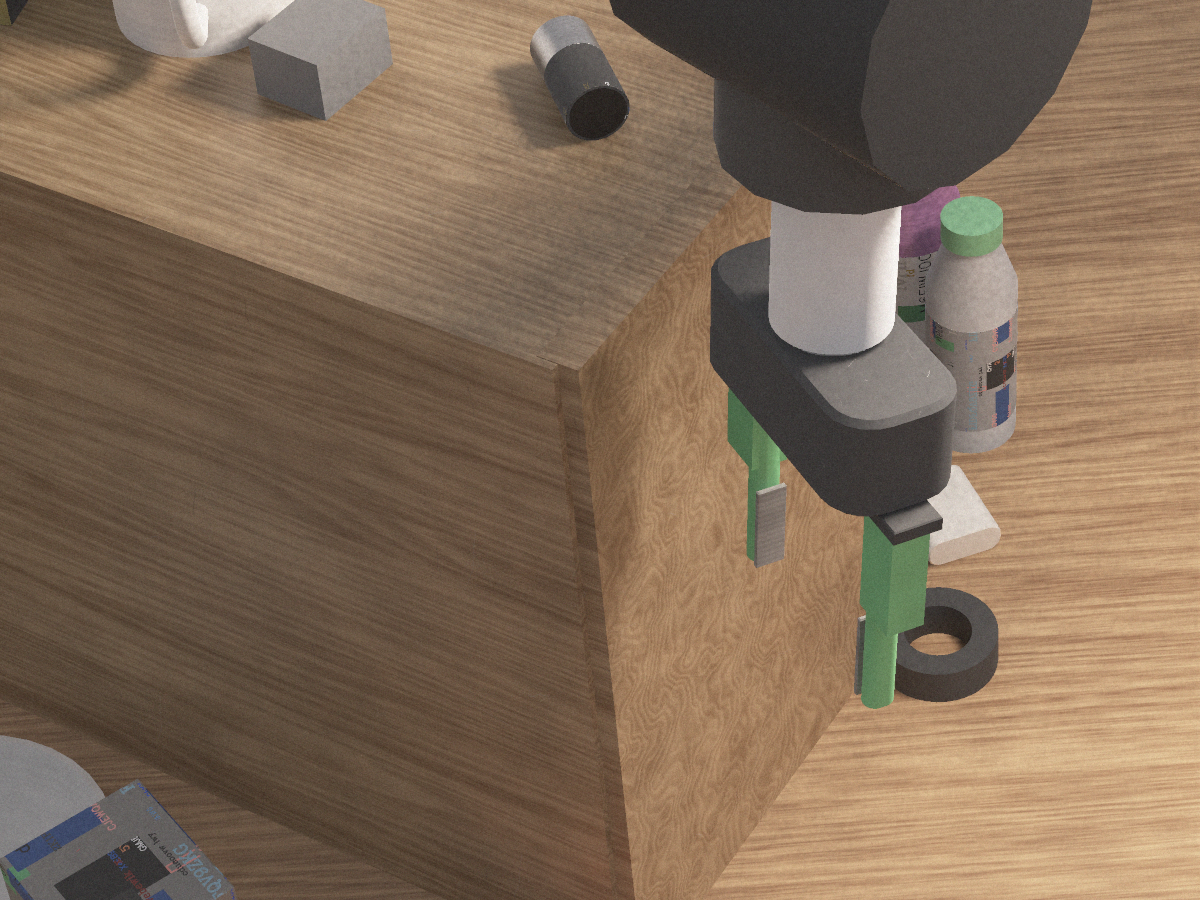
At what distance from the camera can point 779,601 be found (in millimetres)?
1420

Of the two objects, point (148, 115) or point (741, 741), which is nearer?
point (148, 115)

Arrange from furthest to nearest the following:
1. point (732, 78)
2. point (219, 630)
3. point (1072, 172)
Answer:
1. point (1072, 172)
2. point (219, 630)
3. point (732, 78)

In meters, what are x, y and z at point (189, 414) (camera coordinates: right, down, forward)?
(-0.167, -0.014, 1.328)

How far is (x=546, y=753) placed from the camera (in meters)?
1.344

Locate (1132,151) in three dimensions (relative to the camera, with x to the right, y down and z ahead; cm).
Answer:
(29.5, -16.6, 181.4)

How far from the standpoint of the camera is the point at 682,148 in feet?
4.165

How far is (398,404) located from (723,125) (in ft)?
0.772

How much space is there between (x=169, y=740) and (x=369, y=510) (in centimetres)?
25.9

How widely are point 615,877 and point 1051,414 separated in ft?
1.348

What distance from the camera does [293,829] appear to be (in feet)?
4.922

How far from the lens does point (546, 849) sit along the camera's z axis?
1.392m

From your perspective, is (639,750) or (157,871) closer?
(157,871)

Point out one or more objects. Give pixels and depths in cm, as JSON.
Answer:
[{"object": "battery", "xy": [579, 78], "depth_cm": 126.5}, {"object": "bottle", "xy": [975, 321], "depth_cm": 158.8}]

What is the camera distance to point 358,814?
4.788 ft

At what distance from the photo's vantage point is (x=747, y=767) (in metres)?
1.450

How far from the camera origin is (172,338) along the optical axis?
1.300 metres

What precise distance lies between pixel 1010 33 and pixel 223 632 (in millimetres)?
542
